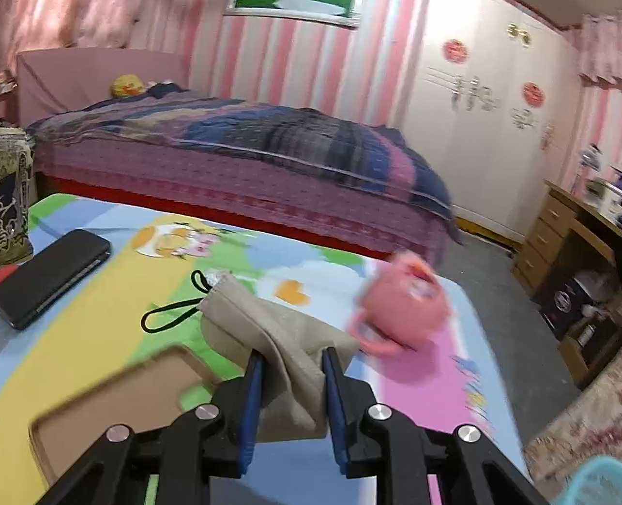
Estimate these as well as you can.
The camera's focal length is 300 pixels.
[request] When you look at this picture and think about how far things are from the camera, which would you say is nearer, the surface at x=538, y=172 or the surface at x=278, y=226?
[reply] the surface at x=278, y=226
[request] What is the depth value of the surface at x=137, y=210?
[reply] approx. 37.9 centimetres
[request] What's nearer the camera in this picture, the surface at x=65, y=308 or the surface at x=285, y=43?
[reply] the surface at x=65, y=308
[request] the surface at x=58, y=357 vs the surface at x=355, y=100, which is further away
[reply] the surface at x=355, y=100
[request] I'm wondering how far the surface at x=285, y=43 is from the surface at x=65, y=308.
[reply] approx. 297.9 centimetres
